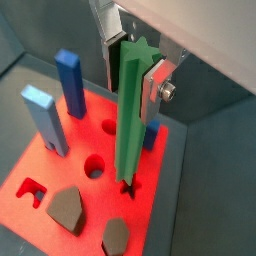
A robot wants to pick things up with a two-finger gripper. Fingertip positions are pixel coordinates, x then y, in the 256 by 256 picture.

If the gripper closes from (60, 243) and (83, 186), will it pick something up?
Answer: Yes

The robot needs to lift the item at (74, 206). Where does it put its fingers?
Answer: [[50, 235], [88, 192]]

